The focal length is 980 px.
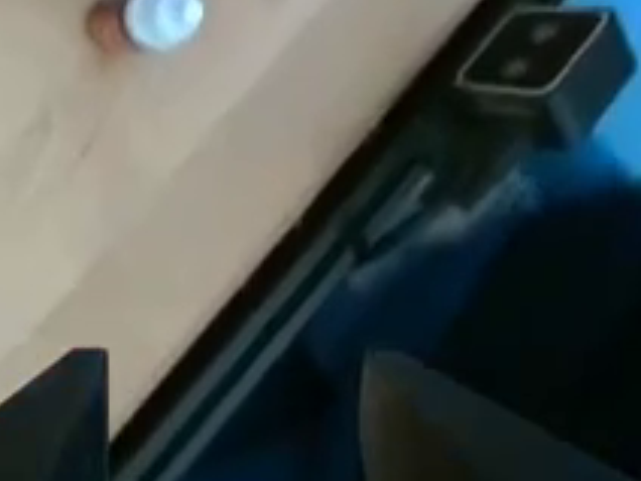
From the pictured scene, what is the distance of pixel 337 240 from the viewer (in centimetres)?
36.4

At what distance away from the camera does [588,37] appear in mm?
351

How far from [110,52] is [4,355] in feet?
0.330

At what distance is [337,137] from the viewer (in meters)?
0.364

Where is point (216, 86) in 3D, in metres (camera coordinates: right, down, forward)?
(-0.036, -0.052, 0.328)

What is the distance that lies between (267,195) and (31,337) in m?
0.098

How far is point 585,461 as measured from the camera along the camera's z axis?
8.4 cm

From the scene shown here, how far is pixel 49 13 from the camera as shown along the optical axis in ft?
0.946

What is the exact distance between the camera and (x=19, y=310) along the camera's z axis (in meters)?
0.295

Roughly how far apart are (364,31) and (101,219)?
12.3 cm

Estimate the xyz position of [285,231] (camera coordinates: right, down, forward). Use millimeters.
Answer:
(-14, -3, 357)

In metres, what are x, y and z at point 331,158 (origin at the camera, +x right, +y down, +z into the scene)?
(0.002, -0.030, 0.363)

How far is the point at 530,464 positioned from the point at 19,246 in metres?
0.238

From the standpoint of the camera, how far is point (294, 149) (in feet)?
1.156

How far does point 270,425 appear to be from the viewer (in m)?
0.371

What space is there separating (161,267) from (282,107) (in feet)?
0.235

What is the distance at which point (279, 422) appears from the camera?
37.4 centimetres

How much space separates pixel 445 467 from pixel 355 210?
28.2 cm
